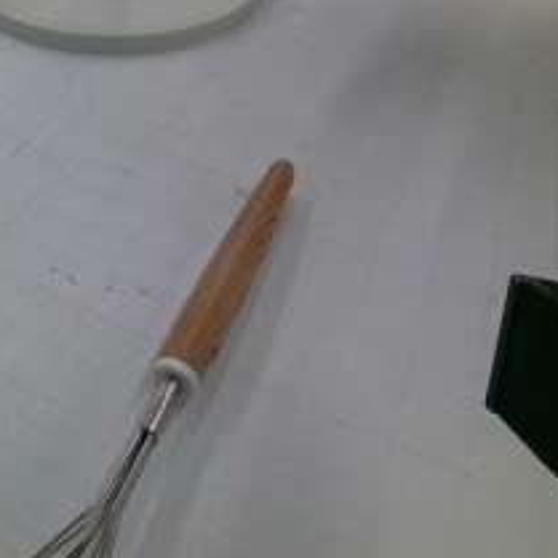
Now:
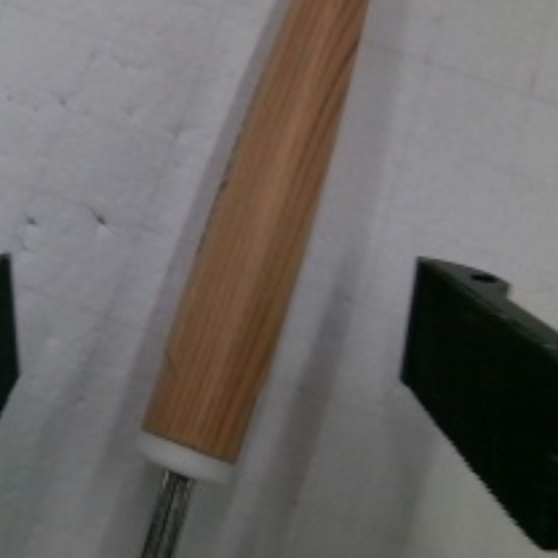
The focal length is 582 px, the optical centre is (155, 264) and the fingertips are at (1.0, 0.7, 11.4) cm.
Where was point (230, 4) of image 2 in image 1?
[220, 207]
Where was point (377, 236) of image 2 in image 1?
[287, 313]
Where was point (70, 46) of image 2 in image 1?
[138, 218]
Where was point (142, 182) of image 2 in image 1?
[167, 278]
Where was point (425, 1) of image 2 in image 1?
[320, 214]
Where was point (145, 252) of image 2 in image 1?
[166, 308]
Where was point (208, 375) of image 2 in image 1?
[190, 329]
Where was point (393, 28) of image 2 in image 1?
[302, 223]
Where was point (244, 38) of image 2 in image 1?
[225, 222]
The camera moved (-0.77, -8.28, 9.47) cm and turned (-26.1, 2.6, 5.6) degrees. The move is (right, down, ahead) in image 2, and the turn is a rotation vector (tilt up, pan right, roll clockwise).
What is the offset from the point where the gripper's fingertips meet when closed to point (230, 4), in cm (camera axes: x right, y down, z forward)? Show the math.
Match in image 1: (220, 207)
Lens distortion: small
With the camera's turn undone = (220, 207) rotated by (26.1, -2.6, -5.6) degrees = (180, -100)
Disparity in y = -100 - 4 = -104 px
Pixels from centre = -100 - 264 = -364 px
Depth = (focal length * move down - pixels from centre * move ahead) / disparity = (582 * (-8.28) - (-364) * 9.47) / (-104) = (-4818.96 - (-3447.08)) / (-104) = -1371.88 / (-104) = 13.2 cm
Right of the camera = (x - centre x) * depth / focal length = (230 - 155) * 13.2 / 582 = 1.7 cm
Down from the camera = (y - centre y) * depth / focal length = (4 - 264) * 13.2 / 582 = -5.9 cm
From the fingertips = (right, down, depth) - fingertips = (1.7, -5.9, 13.2) - (1.0, 0.7, 11.4) = (0.7, -6.6, 1.8) cm
Would the fingertips close on that exact spot? no
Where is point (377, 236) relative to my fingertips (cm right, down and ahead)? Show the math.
Match in image 1: (287, 313)
Lens distortion: small
With the camera's turn undone = (287, 313) rotated by (26.1, -2.6, -5.6) degrees = (258, 25)
Disparity in y = 25 - 236 = -211 px
Pixels from centre = 25 - 264 = -239 px
Depth = (focal length * move down - pixels from centre * move ahead) / disparity = (582 * (-8.28) - (-239) * 9.47) / (-211) = (-4818.96 - (-2263.33)) / (-211) = -2555.63 / (-211) = 12.1 cm
Right of the camera = (x - centre x) * depth / focal length = (377 - 155) * 12.1 / 582 = 4.6 cm
Down from the camera = (y - centre y) * depth / focal length = (236 - 264) * 12.1 / 582 = -0.6 cm
From the fingertips = (right, down, depth) - fingertips = (4.6, -0.6, 12.1) - (1.0, 0.7, 11.4) = (3.6, -1.3, 0.7) cm
Would the fingertips close on that exact spot? maybe
